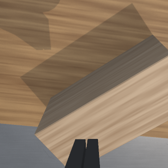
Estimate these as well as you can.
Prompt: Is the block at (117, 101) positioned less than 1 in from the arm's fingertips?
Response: No.

